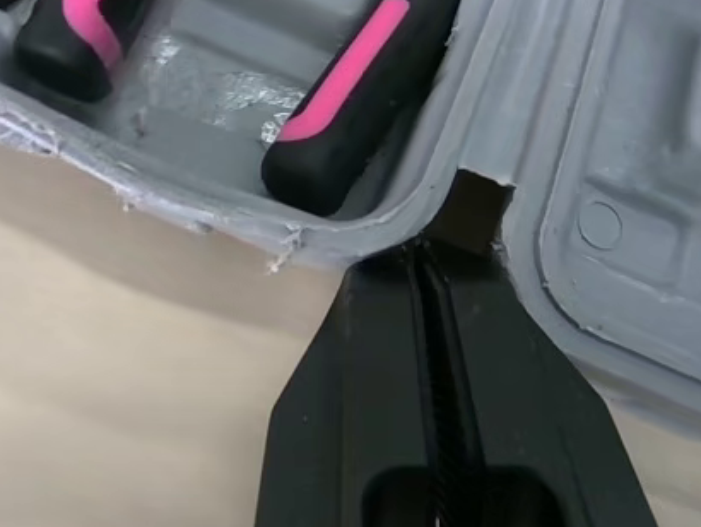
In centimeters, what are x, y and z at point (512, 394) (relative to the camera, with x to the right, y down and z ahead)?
(1.5, 1.2, 6.4)

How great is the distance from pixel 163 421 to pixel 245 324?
0.017 meters

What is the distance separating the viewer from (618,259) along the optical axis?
0.101 metres

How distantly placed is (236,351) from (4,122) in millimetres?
43

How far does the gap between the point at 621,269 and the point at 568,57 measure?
3.2 cm

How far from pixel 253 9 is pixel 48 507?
77mm

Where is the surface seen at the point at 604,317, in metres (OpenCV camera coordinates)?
(0.033, 0.007, 0.088)

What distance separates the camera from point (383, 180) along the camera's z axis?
0.317ft

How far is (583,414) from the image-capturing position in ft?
0.210

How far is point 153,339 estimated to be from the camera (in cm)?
9.8

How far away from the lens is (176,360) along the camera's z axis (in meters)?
0.098

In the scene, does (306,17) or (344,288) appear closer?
(344,288)

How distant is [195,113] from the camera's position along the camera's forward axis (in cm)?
9.8

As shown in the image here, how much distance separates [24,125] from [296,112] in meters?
0.035

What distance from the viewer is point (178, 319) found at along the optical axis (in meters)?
0.099

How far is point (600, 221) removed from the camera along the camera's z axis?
0.336ft

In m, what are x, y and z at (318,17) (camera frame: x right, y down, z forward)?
(-0.005, -0.038, 0.102)

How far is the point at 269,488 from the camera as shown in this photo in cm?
6.0

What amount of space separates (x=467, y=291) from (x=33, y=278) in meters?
0.063
